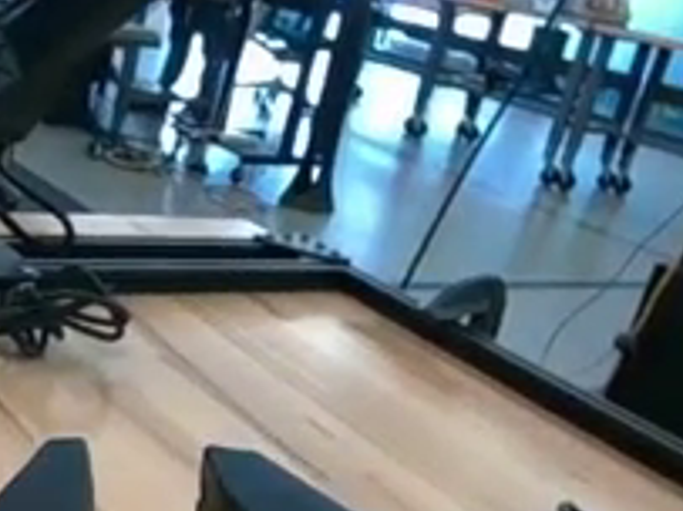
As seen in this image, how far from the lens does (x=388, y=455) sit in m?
0.65

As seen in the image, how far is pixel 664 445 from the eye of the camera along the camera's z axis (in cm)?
74.1

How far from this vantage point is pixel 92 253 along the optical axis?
80.9cm

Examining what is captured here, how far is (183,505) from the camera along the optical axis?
0.52m

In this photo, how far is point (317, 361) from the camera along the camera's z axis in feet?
2.48

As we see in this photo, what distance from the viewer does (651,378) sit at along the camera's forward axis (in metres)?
2.68

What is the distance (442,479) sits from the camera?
2.087ft

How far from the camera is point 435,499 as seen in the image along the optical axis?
0.61 metres
